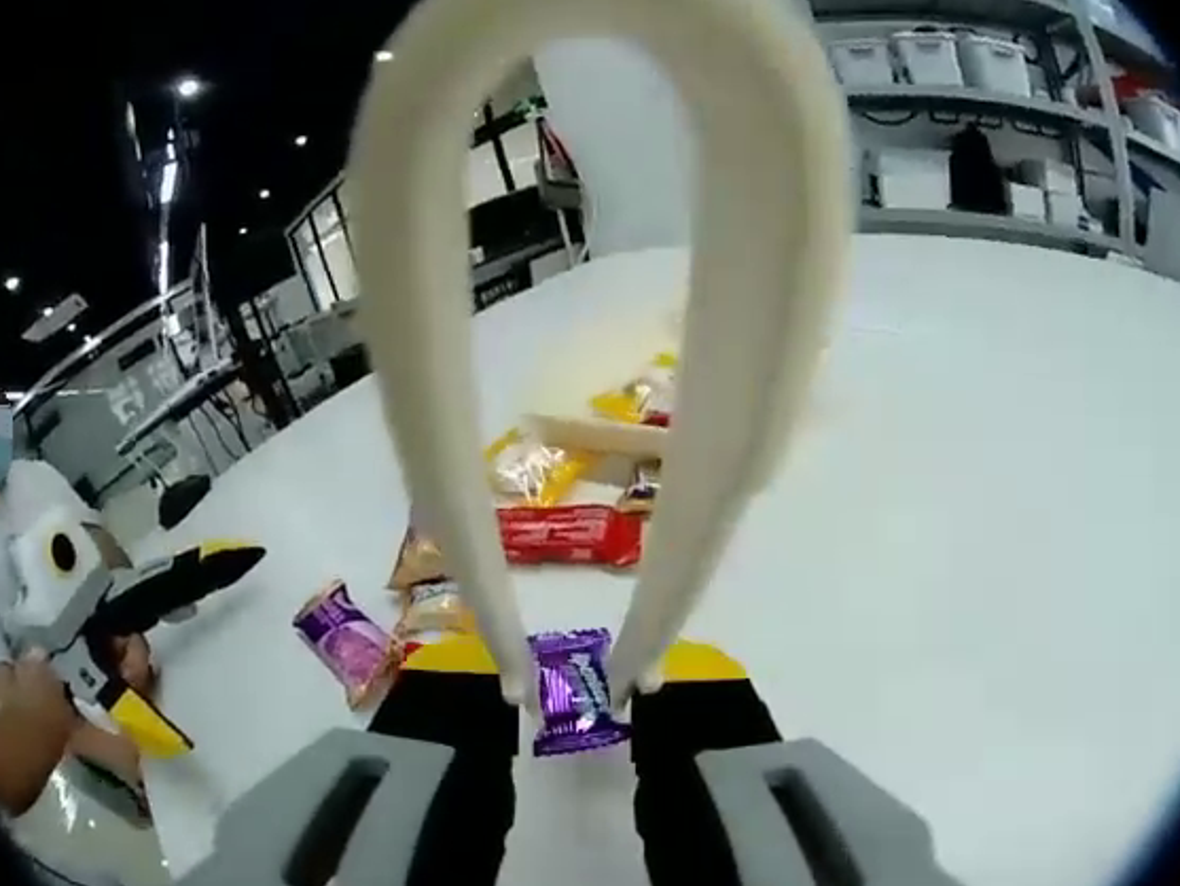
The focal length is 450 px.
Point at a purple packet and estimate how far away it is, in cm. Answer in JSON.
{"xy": [361, 656], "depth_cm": 15.7}
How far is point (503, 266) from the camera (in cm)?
225.6
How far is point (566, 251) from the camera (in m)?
2.560
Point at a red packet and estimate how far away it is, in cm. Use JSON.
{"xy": [596, 535], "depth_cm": 19.4}
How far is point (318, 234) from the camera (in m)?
4.792
